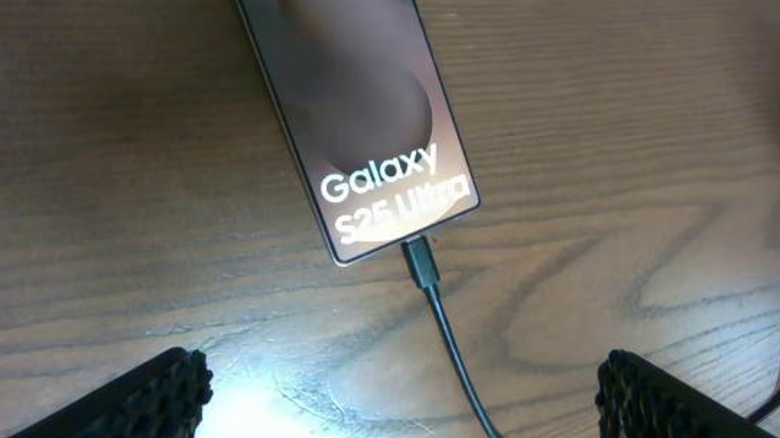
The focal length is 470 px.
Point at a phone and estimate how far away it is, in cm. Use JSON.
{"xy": [328, 6], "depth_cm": 20.2}
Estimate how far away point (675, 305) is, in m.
0.294
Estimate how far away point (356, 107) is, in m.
0.206
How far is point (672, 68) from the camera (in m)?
0.295
